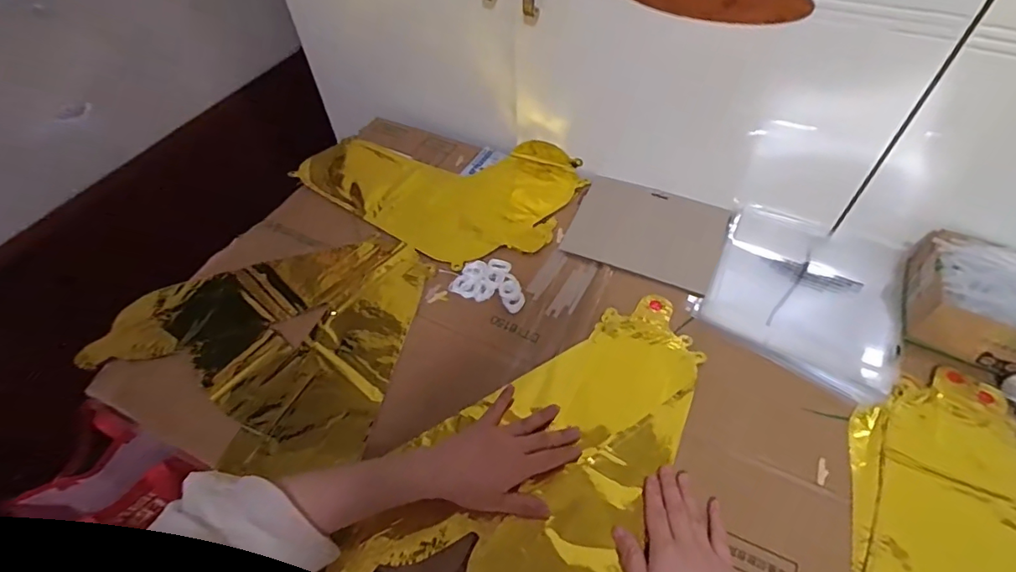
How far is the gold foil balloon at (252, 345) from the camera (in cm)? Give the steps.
Endpoints: (73, 361), (423, 286)
Physical span ≈ 43.4 cm
Apparent span = sqrt((423 - 73)^2 + (361 - 286)^2) = 358 px
Focal length ≈ 510 px
Depth = focal length * physical span / apparent span = 510 * 43.4 / 358 = 61.8 cm
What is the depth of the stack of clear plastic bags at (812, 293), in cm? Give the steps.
Endpoints: (717, 265), (902, 335)
Physical span ≈ 24.1 cm
Apparent span = sqrt((902 - 717)^2 + (335 - 265)^2) = 198 px
Depth = focal length * physical span / apparent span = 510 * 24.1 / 198 = 62.1 cm
